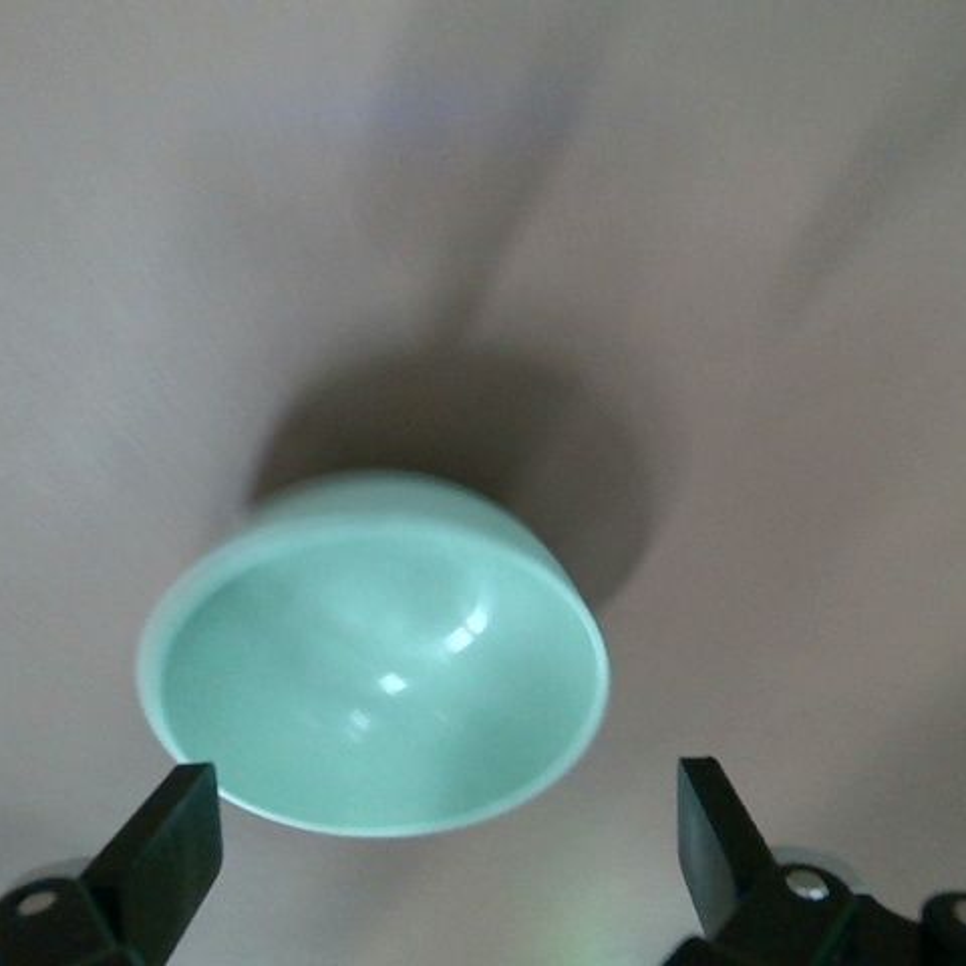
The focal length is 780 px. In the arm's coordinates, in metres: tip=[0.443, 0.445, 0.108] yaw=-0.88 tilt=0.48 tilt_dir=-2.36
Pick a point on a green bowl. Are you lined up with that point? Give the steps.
Green bowl: pixel (381, 663)
Where the gripper would land: (450, 487)
Offset right in the picture ~ -0.027 m
Offset up in the picture ~ -0.064 m
Picture right, in the arm's axes = (cos(yaw), sin(yaw)) = (cos(-0.88), sin(-0.88)) = (0.637, -0.771)
Picture up, in the arm's axes = (-sin(yaw), cos(yaw)) = (0.771, 0.637)
Move = offset right * picture right + offset up * picture up = -0.027 * (0.637, -0.771) + (-0.064) * (0.771, 0.637) = (-0.067, -0.020) m
New position = tip + move = (0.443, 0.445) + (-0.067, -0.020) = (0.376, 0.425) m
Length of the move = sqrt((-0.067)**2 + (-0.020)**2) = 0.070 m
Lined up (within 0.02 m)? 0.070 >= 0.02, so no
